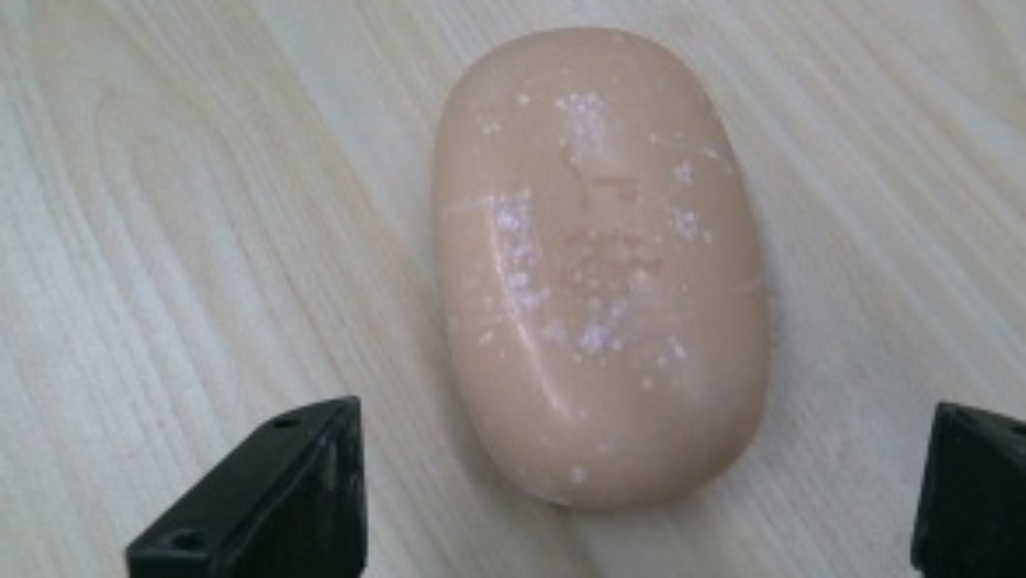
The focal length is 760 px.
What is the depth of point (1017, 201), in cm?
16.3
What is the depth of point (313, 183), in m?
0.16
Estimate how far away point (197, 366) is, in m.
0.15
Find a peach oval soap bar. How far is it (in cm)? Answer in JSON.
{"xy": [597, 260], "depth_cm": 12.9}
